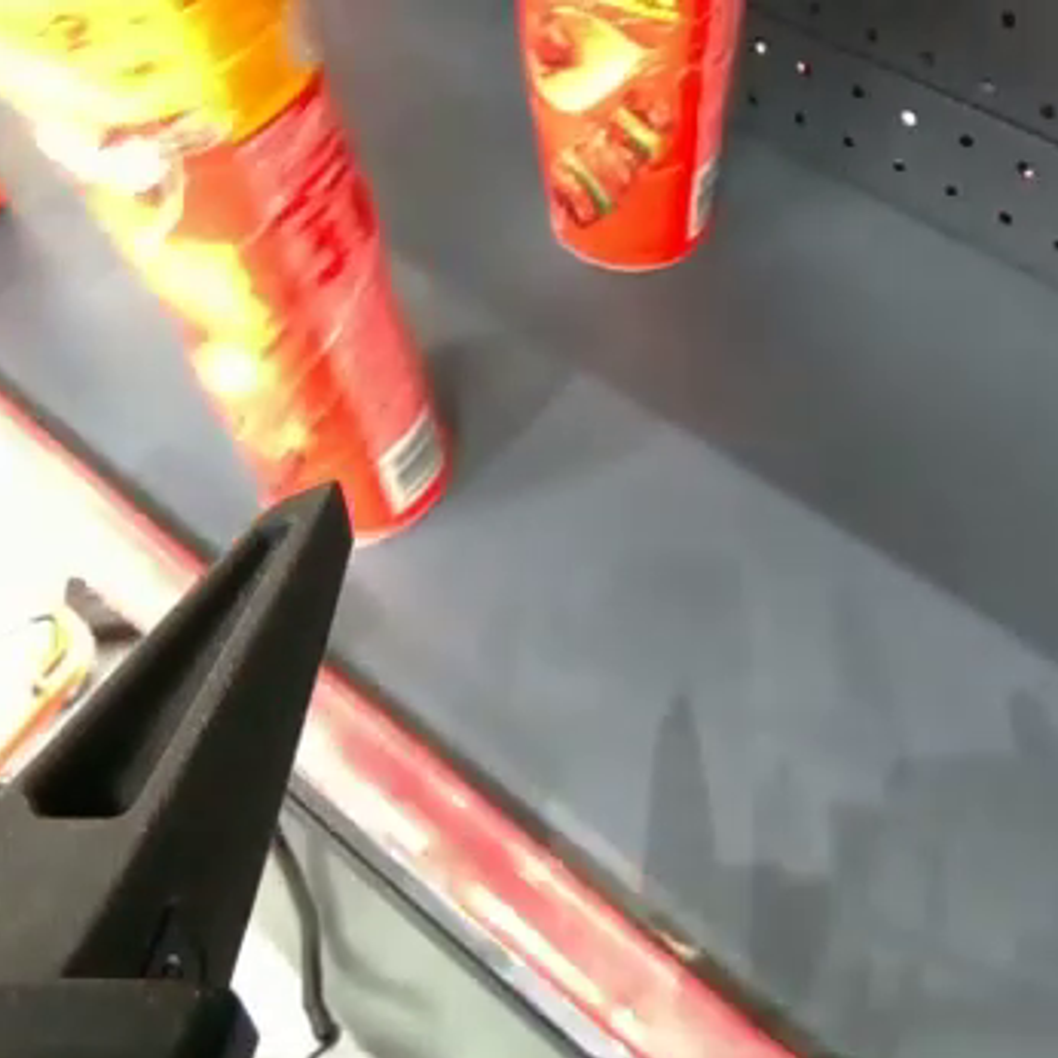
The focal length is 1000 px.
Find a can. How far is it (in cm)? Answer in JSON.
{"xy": [628, 59], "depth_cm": 30.9}
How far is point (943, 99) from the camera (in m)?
0.383
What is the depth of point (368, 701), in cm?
33.2
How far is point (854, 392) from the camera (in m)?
0.396
